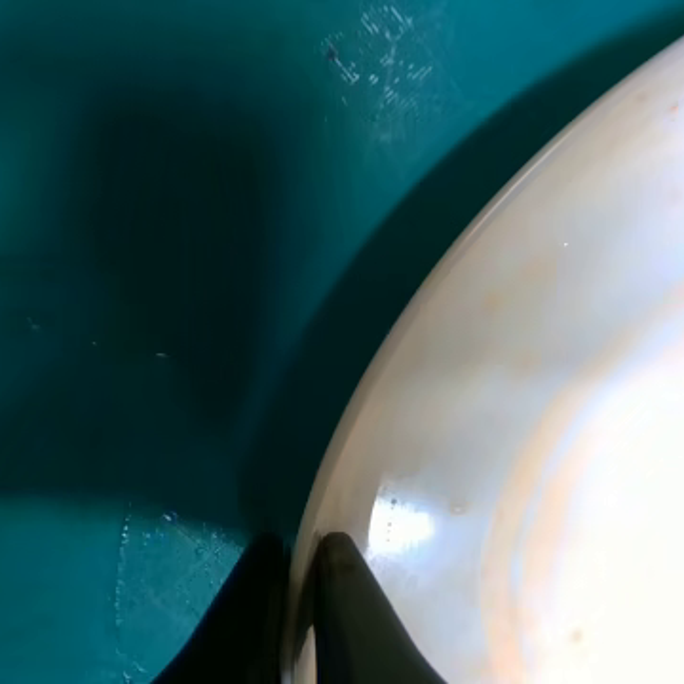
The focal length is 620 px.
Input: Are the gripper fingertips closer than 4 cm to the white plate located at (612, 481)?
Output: no
